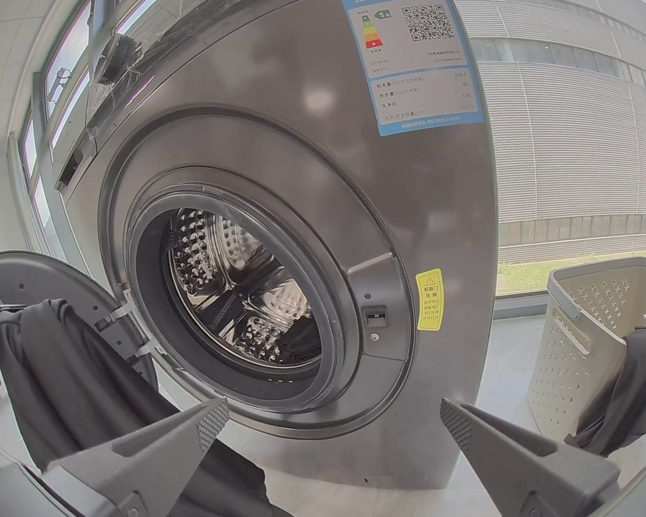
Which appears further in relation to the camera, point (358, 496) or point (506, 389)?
point (506, 389)

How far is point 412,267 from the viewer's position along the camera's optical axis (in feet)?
0.52

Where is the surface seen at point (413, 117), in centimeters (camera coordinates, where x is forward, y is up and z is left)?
(12.4, 8.6, -5.3)

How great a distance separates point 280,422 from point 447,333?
1.017ft

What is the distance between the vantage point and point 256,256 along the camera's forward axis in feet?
1.86

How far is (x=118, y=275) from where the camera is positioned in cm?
29.7

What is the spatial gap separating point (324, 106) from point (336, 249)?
102 millimetres

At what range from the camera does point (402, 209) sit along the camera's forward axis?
0.15m

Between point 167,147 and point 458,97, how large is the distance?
9.55 inches

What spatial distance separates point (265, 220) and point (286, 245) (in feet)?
0.09

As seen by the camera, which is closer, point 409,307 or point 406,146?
point 406,146

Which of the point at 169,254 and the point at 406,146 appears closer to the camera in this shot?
the point at 406,146

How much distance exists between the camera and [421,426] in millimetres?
224

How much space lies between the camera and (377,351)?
20.4cm

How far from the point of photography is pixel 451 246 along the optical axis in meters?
0.14

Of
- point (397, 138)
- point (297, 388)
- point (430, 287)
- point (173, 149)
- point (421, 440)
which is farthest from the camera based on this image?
point (297, 388)

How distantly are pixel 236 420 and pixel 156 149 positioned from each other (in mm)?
447

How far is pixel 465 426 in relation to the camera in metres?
0.07

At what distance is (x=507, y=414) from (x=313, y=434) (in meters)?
0.51

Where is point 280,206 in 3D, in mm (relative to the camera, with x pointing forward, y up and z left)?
(183, 42, 34)

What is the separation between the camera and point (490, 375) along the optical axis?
53.1 centimetres

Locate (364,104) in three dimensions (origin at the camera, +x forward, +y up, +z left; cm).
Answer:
(12.9, 9.6, -2.5)

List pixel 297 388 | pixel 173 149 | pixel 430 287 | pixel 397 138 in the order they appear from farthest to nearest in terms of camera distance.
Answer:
1. pixel 297 388
2. pixel 173 149
3. pixel 430 287
4. pixel 397 138
